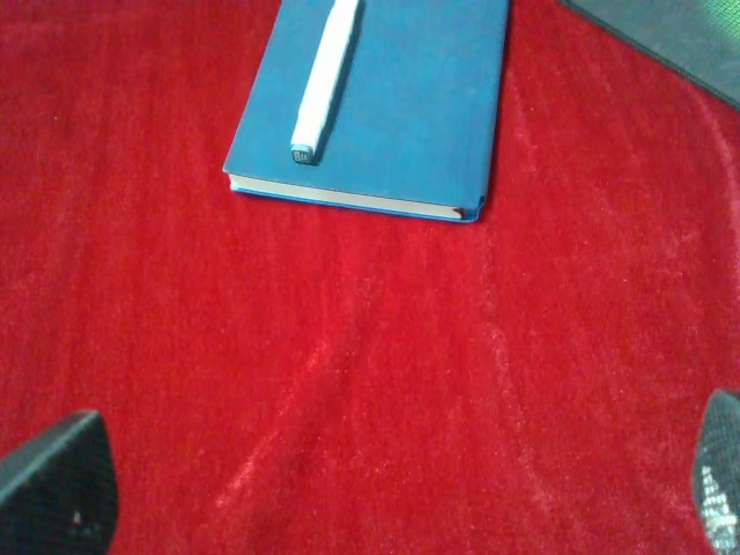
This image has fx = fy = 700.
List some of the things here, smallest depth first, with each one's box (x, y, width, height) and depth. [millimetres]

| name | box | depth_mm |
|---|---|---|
| white marker pen | [290, 0, 68, 164] | 433 |
| blue notebook | [224, 0, 285, 222] | 440 |
| dark gray mat | [563, 0, 177, 109] | 495 |

